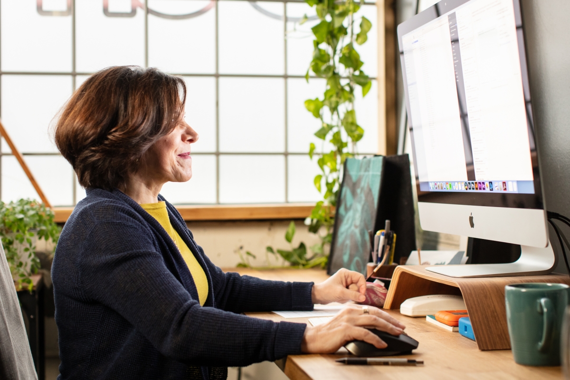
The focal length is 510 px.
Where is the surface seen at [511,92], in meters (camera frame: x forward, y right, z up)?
(1.02, 0.46, 0.20)

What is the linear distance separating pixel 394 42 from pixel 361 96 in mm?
305

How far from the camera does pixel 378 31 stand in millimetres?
2557

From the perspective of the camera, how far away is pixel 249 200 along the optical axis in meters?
2.53

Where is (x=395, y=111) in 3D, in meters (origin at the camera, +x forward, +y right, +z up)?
(2.49, 0.55, 0.39)

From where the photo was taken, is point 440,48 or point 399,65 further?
point 399,65

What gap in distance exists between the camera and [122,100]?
1.15 m

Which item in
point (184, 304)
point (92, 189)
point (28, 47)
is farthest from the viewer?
point (28, 47)

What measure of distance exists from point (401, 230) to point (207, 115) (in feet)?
3.78

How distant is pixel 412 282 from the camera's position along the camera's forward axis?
52.4 inches

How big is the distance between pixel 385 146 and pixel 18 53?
70.7 inches

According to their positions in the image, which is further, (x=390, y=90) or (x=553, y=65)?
(x=390, y=90)

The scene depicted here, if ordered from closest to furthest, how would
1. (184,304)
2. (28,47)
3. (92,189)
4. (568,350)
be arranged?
(568,350) < (184,304) < (92,189) < (28,47)

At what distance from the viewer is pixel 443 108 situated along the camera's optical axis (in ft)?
4.20

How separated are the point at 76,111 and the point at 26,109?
1.46m

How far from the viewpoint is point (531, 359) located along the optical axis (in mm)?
851

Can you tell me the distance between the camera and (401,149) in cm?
238

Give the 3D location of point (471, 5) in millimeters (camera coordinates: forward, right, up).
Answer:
(1112, 412, 405)

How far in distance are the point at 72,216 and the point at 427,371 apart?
2.51 ft

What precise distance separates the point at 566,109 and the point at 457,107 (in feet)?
0.88

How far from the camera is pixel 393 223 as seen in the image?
6.13ft

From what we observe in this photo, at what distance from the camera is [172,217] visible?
1.38 m

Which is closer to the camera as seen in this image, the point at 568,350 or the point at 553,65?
the point at 568,350
